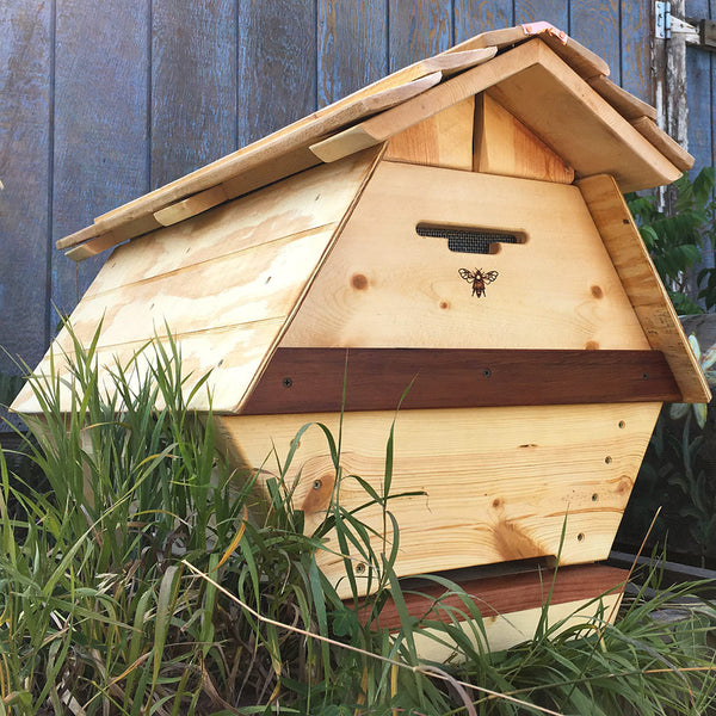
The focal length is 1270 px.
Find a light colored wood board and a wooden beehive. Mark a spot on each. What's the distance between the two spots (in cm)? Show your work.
Light colored wood board: at (468, 479), depth ≈ 154.1 cm
Wooden beehive: at (424, 301), depth ≈ 152.1 cm
Offset in the image plane ≈ 22.1 cm
Depth offset = 154.1 - 152.1 = 2.0 cm
Total distance = √(offset in the image plane² + depth offset²) = √(22.1² + 2.0²) = 22.2 cm
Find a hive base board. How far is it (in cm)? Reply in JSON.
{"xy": [511, 608], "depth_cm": 155.7}
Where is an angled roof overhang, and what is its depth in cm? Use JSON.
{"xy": [420, 94], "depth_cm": 145.9}
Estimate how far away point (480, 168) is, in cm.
159.4
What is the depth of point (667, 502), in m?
2.01
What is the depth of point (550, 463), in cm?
160.7
